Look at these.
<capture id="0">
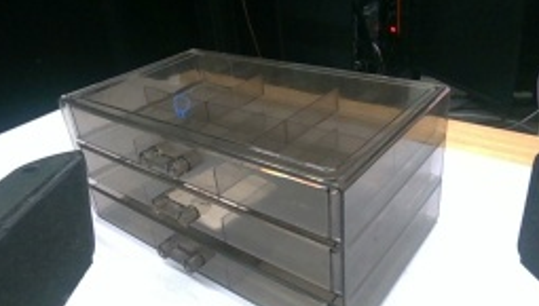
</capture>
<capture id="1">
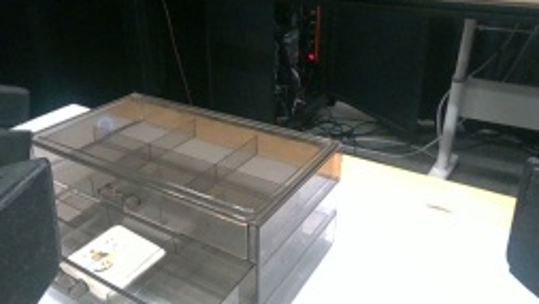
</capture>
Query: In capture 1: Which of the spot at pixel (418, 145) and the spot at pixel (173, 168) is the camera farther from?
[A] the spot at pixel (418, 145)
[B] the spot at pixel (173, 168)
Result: A
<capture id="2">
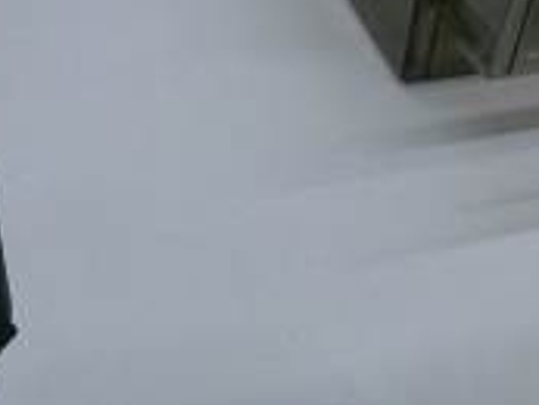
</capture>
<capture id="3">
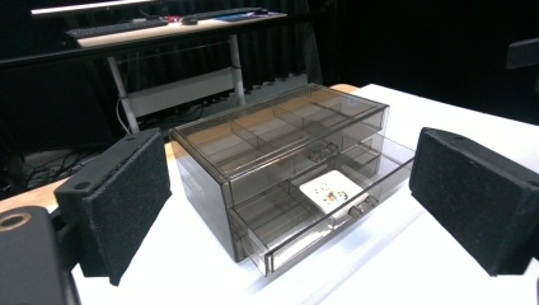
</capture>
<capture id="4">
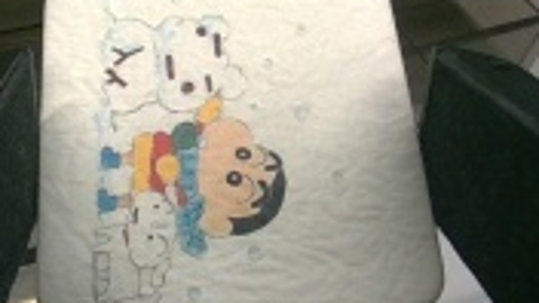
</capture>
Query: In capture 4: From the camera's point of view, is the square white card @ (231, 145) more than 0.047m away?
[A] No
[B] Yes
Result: B
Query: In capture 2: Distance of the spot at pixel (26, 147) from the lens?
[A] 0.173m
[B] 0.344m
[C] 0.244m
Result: C
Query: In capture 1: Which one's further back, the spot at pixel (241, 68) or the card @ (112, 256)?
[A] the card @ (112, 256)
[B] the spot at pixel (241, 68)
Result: B
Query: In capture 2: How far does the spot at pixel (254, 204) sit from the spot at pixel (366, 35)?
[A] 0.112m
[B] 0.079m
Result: A
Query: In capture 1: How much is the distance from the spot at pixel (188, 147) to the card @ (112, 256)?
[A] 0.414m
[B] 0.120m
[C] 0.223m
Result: B
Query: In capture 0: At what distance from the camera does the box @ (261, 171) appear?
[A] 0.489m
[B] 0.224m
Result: B
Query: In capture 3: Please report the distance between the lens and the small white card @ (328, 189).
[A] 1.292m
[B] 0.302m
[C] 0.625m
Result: B
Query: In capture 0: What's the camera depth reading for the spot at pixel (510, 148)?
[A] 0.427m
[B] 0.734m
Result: A
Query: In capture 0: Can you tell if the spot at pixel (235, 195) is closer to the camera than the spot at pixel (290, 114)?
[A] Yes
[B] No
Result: A
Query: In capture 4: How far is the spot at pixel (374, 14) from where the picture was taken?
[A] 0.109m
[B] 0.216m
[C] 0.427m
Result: A
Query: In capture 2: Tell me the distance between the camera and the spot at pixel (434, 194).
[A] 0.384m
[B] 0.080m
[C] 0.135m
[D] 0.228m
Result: D
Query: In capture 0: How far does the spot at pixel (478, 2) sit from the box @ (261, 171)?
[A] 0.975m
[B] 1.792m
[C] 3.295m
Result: B
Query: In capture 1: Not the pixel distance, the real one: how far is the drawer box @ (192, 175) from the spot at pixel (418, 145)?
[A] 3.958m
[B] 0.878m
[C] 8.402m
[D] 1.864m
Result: D
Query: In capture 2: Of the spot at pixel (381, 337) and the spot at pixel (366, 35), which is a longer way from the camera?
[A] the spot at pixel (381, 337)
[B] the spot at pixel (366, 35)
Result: B
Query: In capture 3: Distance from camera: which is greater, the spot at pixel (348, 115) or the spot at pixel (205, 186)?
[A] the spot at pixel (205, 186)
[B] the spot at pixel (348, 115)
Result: B
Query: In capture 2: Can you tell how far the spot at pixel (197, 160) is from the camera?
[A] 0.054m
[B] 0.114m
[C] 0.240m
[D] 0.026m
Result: C
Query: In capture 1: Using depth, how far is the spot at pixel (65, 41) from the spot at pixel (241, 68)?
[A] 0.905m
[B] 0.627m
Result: B
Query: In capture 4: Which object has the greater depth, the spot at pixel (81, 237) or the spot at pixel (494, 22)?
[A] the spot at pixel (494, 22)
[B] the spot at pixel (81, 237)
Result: A
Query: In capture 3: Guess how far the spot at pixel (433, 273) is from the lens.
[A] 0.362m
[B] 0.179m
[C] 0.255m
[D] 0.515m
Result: C
